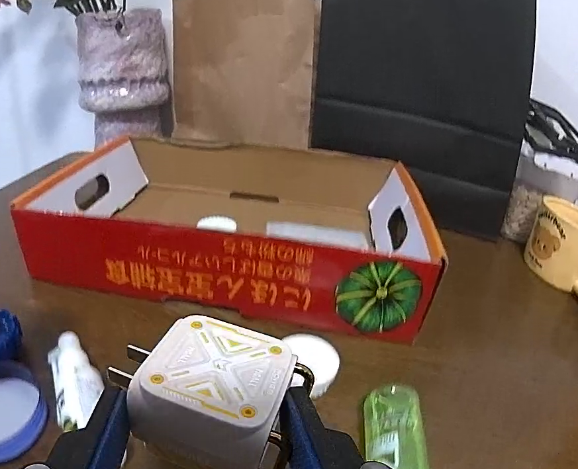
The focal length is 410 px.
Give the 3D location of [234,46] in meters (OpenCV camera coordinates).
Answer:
(-0.061, -0.248, 0.490)

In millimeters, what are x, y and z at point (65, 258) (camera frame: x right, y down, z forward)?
(-172, 16, 281)

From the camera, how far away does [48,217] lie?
263 millimetres

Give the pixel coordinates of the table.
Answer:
(565, 458)

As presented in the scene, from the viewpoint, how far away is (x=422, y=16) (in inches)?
15.33

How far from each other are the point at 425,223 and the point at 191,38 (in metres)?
0.405

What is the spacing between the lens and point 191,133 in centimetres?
55.9

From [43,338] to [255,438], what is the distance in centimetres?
21.6

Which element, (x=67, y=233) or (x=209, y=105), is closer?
(x=67, y=233)

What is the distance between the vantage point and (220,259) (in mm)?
264

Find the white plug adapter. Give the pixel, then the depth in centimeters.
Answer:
(211, 395), 10.2 centimeters

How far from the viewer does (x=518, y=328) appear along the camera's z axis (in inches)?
12.36

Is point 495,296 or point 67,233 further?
point 495,296

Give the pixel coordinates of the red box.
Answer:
[230,270]

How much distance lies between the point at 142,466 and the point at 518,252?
469mm

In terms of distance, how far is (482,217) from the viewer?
458 millimetres

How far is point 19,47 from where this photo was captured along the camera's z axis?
0.592 m

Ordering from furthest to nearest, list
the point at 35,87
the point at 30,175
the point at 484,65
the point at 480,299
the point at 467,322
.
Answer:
1. the point at 35,87
2. the point at 30,175
3. the point at 484,65
4. the point at 480,299
5. the point at 467,322

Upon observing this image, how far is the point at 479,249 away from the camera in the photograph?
1.451ft

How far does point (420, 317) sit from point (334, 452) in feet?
0.668
